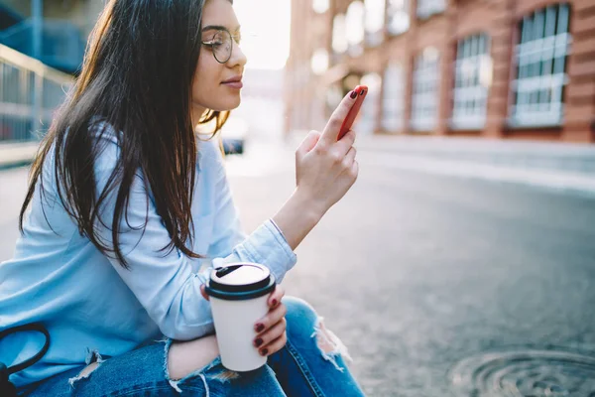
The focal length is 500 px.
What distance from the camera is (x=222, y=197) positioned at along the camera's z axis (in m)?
1.77

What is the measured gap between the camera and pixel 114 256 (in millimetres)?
1161

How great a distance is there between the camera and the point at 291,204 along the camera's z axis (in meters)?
1.29

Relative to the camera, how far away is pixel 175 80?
1292 millimetres

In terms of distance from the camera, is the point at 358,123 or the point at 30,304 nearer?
the point at 30,304

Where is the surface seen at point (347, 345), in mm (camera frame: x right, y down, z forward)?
(272, 801, 2738)

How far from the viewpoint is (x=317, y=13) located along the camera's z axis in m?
33.1

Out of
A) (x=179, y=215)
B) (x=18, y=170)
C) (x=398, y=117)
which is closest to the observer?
(x=179, y=215)

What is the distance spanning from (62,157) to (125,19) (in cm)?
39

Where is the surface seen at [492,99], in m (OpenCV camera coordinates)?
(5.17, -2.62, 13.37)

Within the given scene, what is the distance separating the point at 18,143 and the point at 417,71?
44.1ft

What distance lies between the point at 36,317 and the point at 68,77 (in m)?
15.1

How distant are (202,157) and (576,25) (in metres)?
11.7

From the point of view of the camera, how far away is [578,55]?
35.7 ft

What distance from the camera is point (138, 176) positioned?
1.19m

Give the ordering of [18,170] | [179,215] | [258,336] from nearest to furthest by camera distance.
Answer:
[258,336]
[179,215]
[18,170]

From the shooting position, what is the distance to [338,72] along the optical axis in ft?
83.0

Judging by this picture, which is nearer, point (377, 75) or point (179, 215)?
point (179, 215)

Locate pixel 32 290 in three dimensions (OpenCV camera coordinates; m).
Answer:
(-0.65, 0.23, 1.24)

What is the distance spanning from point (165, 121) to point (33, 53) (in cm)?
1820

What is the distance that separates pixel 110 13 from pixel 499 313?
289 centimetres

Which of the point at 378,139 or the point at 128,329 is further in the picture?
the point at 378,139

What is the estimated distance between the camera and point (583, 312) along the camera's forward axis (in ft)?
10.7
